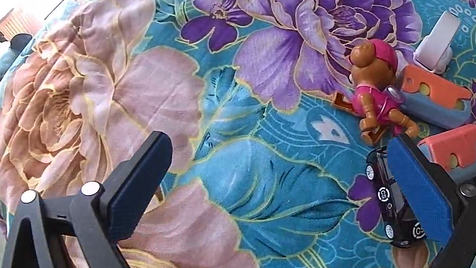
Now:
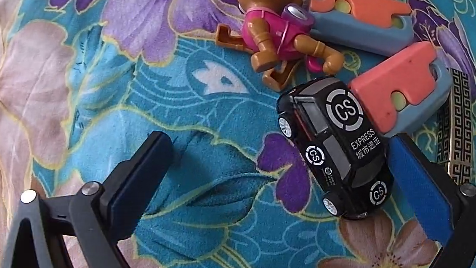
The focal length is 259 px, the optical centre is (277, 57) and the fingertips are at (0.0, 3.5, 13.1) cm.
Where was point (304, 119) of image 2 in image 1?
[381, 168]
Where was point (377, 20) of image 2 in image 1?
[446, 102]
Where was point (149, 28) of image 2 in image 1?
[278, 81]
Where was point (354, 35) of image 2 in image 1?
[428, 112]
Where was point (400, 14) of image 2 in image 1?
[463, 98]
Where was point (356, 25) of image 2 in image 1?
[431, 105]
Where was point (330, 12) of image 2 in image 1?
[415, 93]
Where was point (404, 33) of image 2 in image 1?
[463, 114]
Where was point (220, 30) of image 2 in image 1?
[337, 95]
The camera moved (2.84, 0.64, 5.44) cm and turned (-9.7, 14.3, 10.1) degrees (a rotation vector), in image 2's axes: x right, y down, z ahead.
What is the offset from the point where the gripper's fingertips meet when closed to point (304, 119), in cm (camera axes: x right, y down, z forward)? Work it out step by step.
Match in image 1: (381, 168)
Lens distortion: too large to triangulate
Estimated depth ≈ 10.7 cm
Right of the camera = (x - centre x) × depth / focal length = (304 - 277) × 10.7 / 259 = 1.1 cm
Down from the camera = (y - centre y) × depth / focal length = (119 - 57) × 10.7 / 259 = 2.6 cm
From the fingertips = (right, down, depth) - fingertips = (1.1, 2.6, 10.7) - (0.0, 3.5, 13.1) = (1.1, -0.9, -2.4) cm
Between the fingers? maybe
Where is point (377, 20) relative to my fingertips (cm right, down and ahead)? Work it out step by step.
Match in image 1: (446, 102)
Lens distortion: too large to triangulate
Estimated depth ≈ 14.5 cm
Right of the camera ≈ 5.9 cm
Down from the camera ≈ -2.3 cm
From the fingertips = (right, down, depth) - fingertips = (5.9, -2.3, 14.5) - (0.0, 3.5, 13.1) = (5.9, -5.8, 1.4) cm
Between the fingers? no
